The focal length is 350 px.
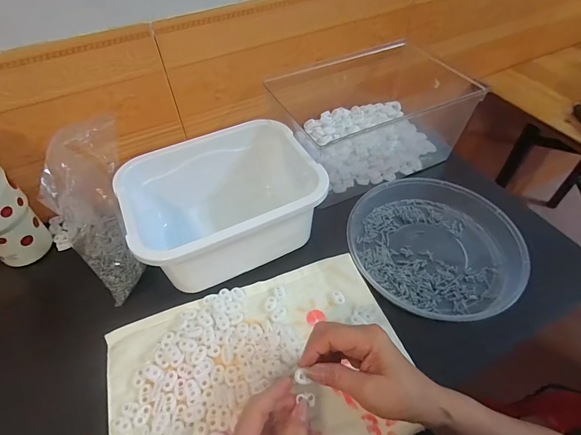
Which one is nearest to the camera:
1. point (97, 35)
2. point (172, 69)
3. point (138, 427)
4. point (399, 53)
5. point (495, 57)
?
point (138, 427)

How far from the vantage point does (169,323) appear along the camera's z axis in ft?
1.481

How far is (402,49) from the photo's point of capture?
0.663 m

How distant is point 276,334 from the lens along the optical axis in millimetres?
426

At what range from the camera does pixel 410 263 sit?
0.498m

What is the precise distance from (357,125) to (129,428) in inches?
22.34

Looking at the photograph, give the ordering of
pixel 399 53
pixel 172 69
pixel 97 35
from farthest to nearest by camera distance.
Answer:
pixel 399 53 > pixel 172 69 > pixel 97 35

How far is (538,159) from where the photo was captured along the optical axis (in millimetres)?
1535

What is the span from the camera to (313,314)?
45.2 cm

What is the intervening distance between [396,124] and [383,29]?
0.565 ft

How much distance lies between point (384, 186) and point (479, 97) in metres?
0.205

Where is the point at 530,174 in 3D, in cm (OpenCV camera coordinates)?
(110.4, -19.9, 160.8)

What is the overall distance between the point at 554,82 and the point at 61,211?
1.127m

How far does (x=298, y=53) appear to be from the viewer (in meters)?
0.603

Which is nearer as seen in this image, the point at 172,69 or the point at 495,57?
the point at 172,69

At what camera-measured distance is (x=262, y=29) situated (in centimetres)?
54.0

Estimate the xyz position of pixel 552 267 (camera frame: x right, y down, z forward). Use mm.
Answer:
(439, 84, 587)

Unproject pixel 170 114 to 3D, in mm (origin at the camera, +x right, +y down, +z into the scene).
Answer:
(-192, -165, 561)

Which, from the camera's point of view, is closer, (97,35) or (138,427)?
(138,427)

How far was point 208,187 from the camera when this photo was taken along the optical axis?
0.564 metres

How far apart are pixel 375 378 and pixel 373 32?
1.913 ft

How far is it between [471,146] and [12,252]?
1408 millimetres

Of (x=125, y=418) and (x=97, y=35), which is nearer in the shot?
(x=125, y=418)
